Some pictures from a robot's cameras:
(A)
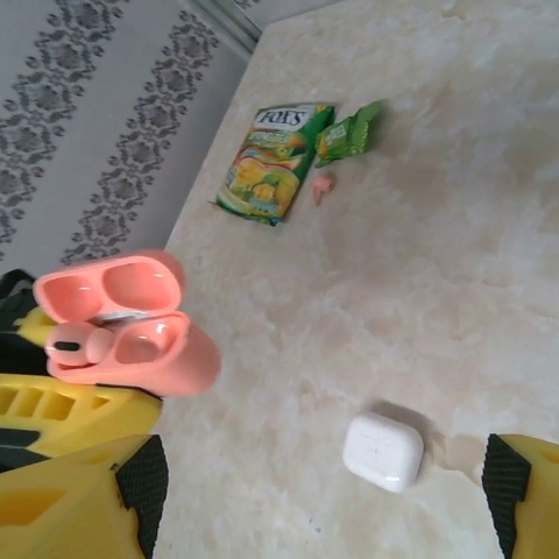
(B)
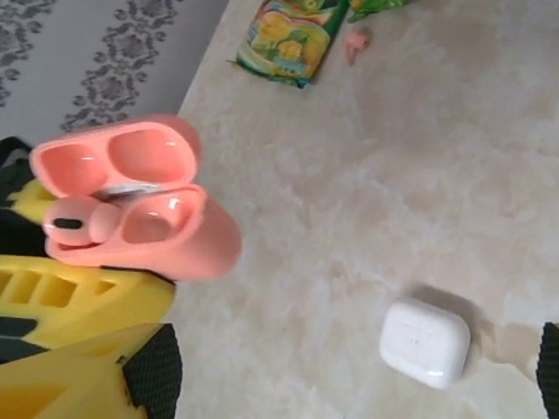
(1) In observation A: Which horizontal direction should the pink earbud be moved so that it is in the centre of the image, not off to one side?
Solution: right
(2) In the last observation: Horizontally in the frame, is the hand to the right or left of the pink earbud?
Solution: right
